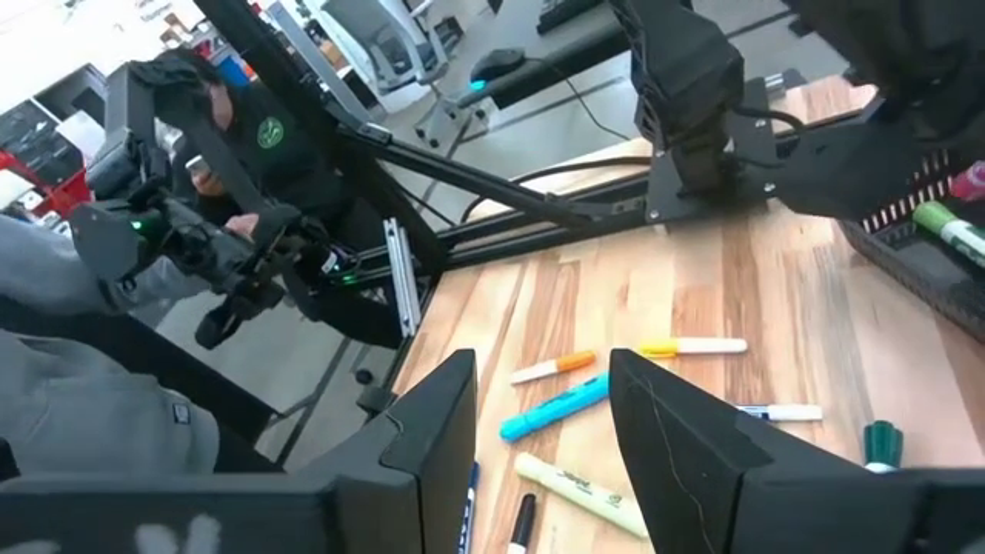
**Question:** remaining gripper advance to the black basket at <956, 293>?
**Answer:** About 17.9 cm along the axis.

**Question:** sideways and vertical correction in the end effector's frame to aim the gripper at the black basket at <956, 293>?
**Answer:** Move 26.6 cm right and 5.6 cm down.

